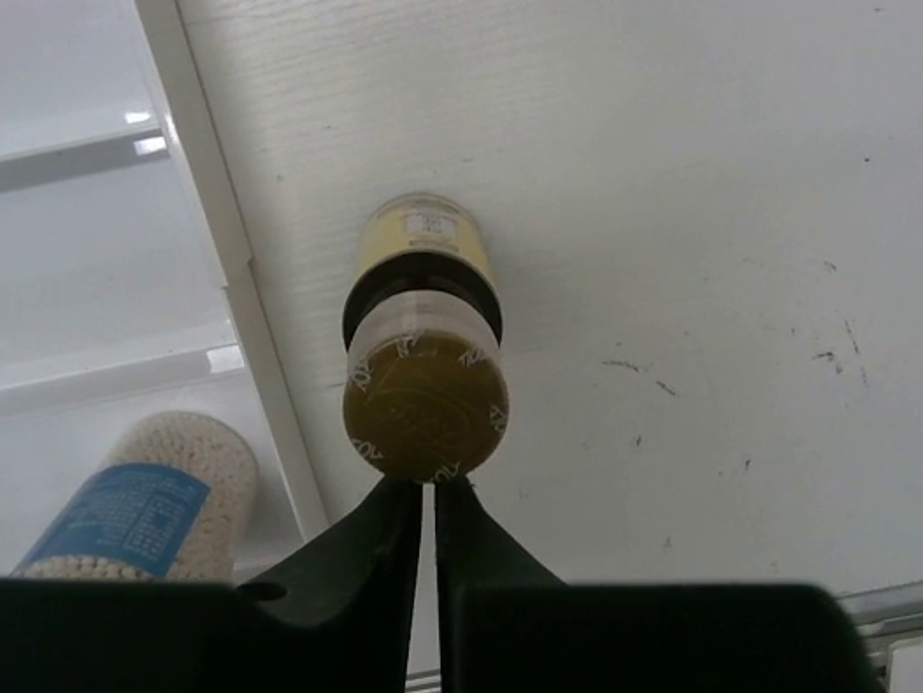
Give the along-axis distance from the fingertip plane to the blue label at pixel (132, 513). ~0.020 m.
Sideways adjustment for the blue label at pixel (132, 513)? 0.093 m left.
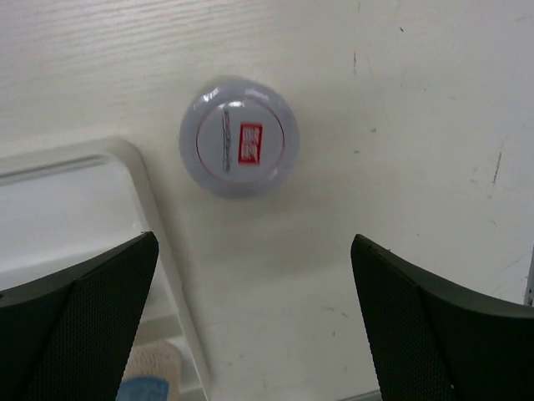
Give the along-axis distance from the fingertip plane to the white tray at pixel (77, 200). ~0.078 m.
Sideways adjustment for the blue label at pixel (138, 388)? 0.098 m left.
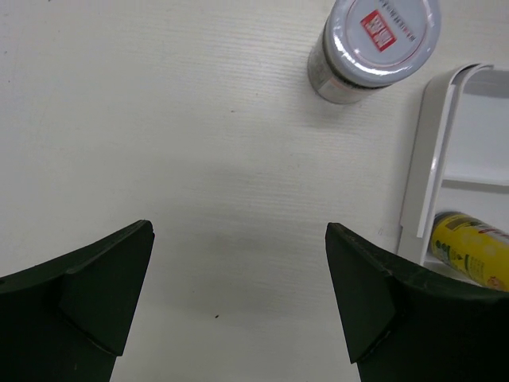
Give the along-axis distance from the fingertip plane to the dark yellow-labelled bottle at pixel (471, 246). ~0.027 m.
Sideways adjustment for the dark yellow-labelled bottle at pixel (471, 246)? 0.159 m right.
